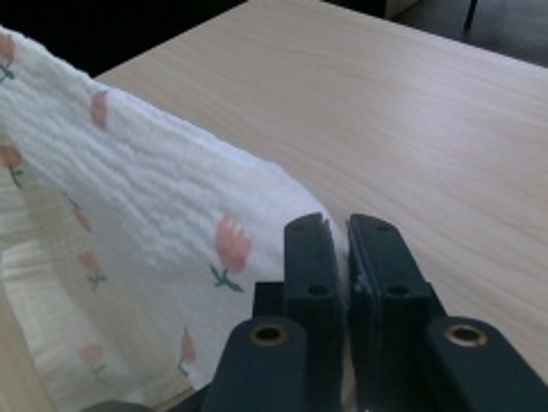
depth of the cloth @ [142, 235] (centimeters): 17.1
the point at [26, 114] z-depth (centimeters): 24.4
camera depth of the point at [69, 365] (centimeters): 29.0
more distant of the point at [337, 167] / the point at [162, 180]: point at [337, 167]
distance camera to the point at [469, 190] (centimeters): 36.6
depth diff the point at [408, 153] - the point at [46, 85] (centimeters): 17.8
